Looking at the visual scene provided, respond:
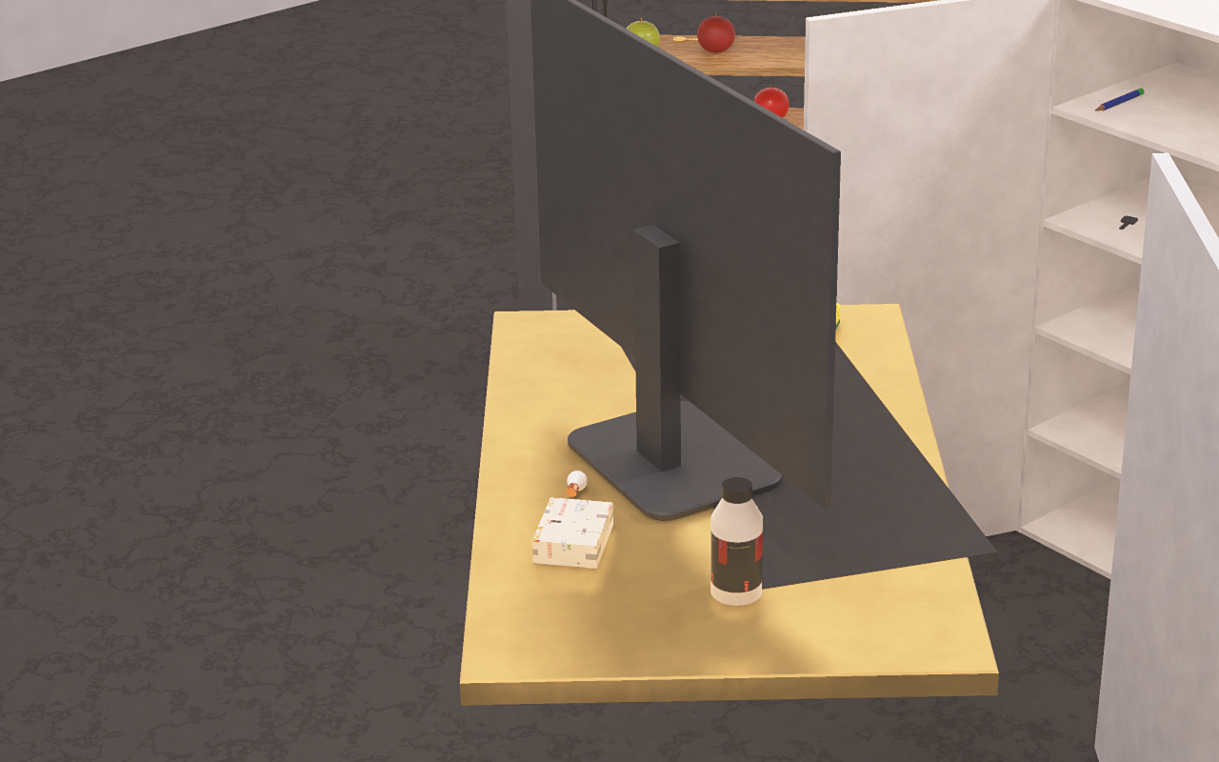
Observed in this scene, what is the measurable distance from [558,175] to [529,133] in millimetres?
1335

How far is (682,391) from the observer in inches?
97.54

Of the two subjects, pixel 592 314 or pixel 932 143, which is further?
pixel 932 143

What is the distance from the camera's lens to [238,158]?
527.6 centimetres

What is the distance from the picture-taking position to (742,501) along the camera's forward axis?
2.247 metres

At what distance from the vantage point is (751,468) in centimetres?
251.4

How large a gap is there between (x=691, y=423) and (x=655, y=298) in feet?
0.773

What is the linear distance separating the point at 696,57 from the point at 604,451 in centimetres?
202.8

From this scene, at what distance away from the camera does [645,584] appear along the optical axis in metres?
2.329

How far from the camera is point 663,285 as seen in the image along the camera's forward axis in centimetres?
240.8

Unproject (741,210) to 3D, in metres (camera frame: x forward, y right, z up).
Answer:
(2.266, 0.131, 0.169)

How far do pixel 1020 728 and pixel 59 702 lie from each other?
4.624 feet

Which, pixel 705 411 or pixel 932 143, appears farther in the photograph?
pixel 932 143

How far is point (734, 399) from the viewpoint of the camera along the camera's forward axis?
2375 mm

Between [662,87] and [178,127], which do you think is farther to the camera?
[178,127]

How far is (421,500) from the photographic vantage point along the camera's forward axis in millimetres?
3883

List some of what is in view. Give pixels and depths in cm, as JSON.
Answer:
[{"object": "bottle", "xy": [736, 545], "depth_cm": 225.7}, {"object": "bulb", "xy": [575, 483], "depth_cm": 248.1}]

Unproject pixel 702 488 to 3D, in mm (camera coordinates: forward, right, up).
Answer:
(2478, 101, -116)
